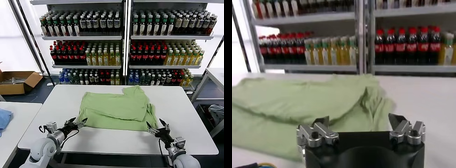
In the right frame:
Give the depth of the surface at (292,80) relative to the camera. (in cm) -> 62.3
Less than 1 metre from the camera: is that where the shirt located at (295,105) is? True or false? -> true
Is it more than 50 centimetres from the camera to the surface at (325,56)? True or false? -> true
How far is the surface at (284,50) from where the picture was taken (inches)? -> 49.6
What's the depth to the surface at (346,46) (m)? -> 1.110
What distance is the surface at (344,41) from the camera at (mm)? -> 1098
